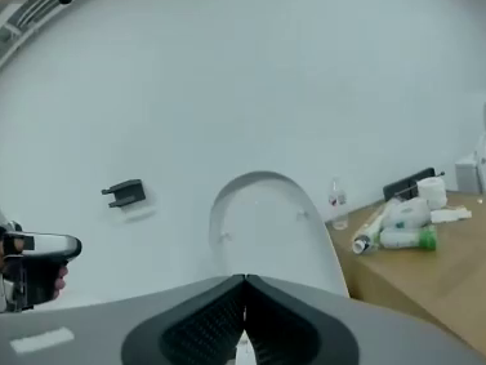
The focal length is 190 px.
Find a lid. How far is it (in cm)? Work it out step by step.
Location: (275, 228)
Edge pixels: (209, 215), (328, 237)
Apparent size = sqrt((328 - 209)**2 + (237 - 215)**2) = 121 px
Real size ~ 37.2 cm
Depth = focal length * real size / apparent size = 190 * 37.2 / 121 = 58.4 cm
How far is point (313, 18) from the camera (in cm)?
80.9
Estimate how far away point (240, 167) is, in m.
0.84
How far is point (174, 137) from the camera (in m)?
0.83
